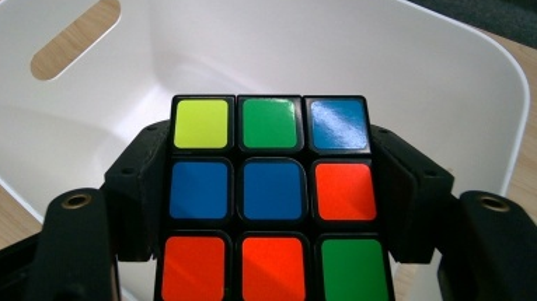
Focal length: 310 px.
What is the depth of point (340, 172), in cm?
8.5
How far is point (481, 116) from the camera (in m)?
0.157
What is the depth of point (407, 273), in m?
0.234
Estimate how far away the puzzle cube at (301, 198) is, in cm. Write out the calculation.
Real span ≈ 5.6 cm
Opposite edges: (166, 198), (375, 198)
Apparent span = 375 − 166 = 209 px
Depth = focal length × real span / apparent span = 310 × 5.6 / 209 = 8.3 cm
